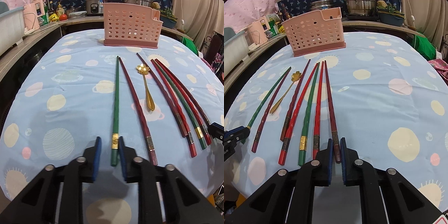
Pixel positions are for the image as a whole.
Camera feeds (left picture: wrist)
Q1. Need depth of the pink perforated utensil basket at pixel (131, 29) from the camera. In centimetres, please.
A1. 23.9 cm

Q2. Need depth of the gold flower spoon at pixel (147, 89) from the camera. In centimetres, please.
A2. 17.8 cm

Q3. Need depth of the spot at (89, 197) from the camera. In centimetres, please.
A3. 8.9 cm

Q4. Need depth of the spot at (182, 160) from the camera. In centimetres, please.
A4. 11.2 cm

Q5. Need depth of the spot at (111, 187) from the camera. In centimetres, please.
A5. 9.7 cm

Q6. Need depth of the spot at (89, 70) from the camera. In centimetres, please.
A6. 20.4 cm

